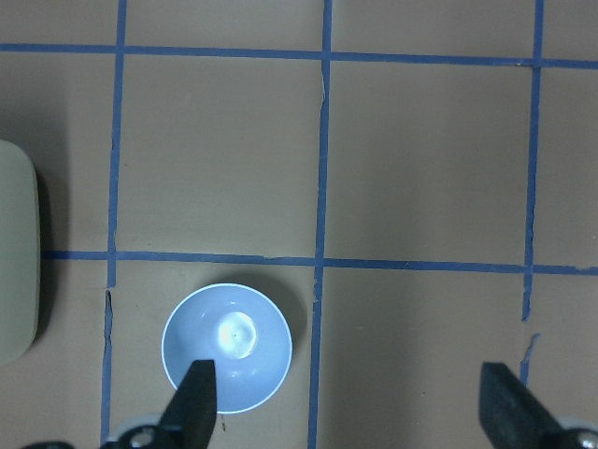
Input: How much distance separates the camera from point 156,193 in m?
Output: The camera is 0.509 m from point 156,193.
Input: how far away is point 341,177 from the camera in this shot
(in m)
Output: About 0.504 m.
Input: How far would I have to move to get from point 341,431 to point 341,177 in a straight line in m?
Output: Just about 0.296 m.
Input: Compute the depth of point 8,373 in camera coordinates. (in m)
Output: Point 8,373 sits about 0.512 m away.
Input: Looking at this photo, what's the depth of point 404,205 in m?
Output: Depth: 0.502 m.
